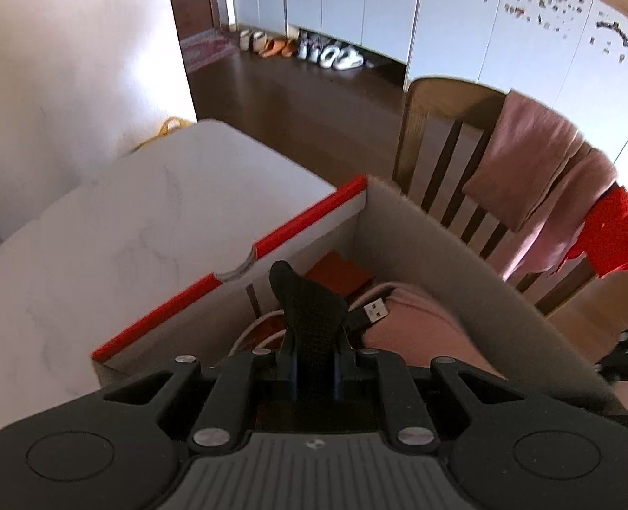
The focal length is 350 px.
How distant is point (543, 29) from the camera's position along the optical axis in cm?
103.5

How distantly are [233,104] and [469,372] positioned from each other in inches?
78.42

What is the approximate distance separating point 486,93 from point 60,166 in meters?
1.189

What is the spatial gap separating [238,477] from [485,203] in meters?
0.617

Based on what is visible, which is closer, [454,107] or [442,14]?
[454,107]

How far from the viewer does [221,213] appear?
352 mm

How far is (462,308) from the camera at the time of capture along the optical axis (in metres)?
0.216

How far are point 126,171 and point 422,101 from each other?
1.525 feet

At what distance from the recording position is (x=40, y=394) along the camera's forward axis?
233mm

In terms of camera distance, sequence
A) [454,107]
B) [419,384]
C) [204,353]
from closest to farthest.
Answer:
[419,384] → [204,353] → [454,107]

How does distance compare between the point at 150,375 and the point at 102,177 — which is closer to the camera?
the point at 150,375

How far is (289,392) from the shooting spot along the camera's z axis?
0.090 metres

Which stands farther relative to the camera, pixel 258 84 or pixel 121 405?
pixel 258 84

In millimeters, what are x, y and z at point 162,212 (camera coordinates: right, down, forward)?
(-165, -46, 352)

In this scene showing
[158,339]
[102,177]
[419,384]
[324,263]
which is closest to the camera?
[419,384]

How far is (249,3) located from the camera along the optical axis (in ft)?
7.144

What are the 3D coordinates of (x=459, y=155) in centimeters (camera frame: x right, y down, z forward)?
(27.3, -18.6, 59.5)

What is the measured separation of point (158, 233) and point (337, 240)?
19.8 centimetres

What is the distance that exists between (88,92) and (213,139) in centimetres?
78.2

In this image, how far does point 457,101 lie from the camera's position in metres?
0.498

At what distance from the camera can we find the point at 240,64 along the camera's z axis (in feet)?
6.915

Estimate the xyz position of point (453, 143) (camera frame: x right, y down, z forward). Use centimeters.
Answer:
(25.2, -20.1, 56.8)

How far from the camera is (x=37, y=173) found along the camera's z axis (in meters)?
0.829
